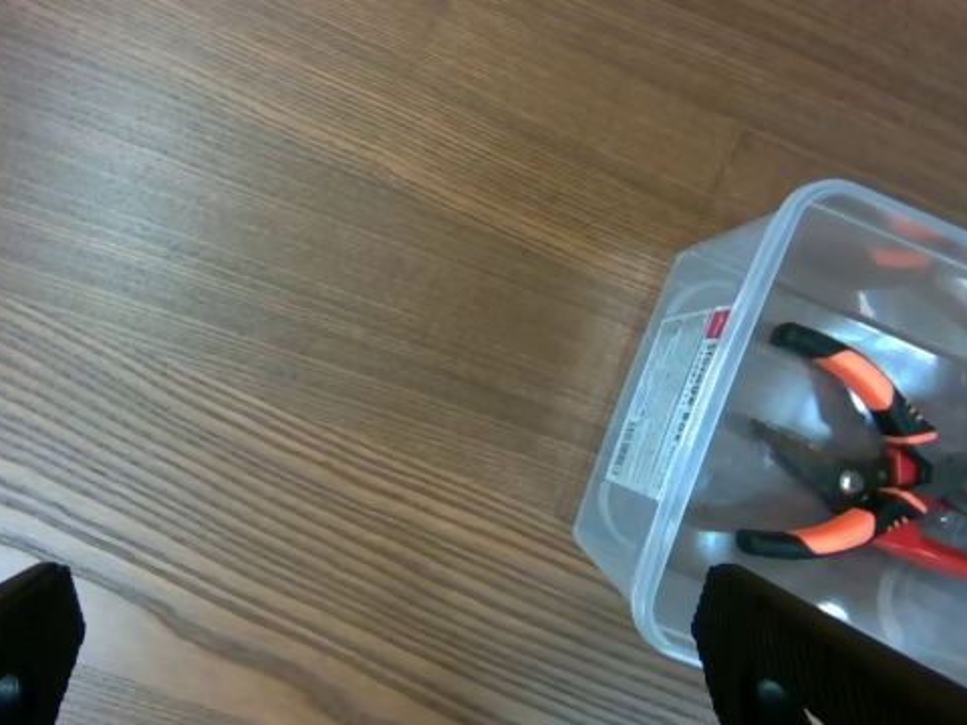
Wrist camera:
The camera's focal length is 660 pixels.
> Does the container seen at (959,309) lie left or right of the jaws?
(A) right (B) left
A
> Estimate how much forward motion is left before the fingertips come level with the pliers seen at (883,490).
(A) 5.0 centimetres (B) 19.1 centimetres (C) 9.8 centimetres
B
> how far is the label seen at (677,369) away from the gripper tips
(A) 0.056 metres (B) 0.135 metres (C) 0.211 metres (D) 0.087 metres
C
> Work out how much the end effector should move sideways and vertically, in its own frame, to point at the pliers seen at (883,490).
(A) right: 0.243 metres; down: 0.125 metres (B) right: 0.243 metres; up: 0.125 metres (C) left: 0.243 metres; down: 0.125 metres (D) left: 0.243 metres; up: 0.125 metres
A
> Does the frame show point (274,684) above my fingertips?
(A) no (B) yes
A
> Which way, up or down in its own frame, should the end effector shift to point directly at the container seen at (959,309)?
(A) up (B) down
B
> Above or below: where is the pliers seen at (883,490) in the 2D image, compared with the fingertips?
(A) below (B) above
B
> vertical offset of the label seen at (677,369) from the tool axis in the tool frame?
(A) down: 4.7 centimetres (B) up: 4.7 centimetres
A
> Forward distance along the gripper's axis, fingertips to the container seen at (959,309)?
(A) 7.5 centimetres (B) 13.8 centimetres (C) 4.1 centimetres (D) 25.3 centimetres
D
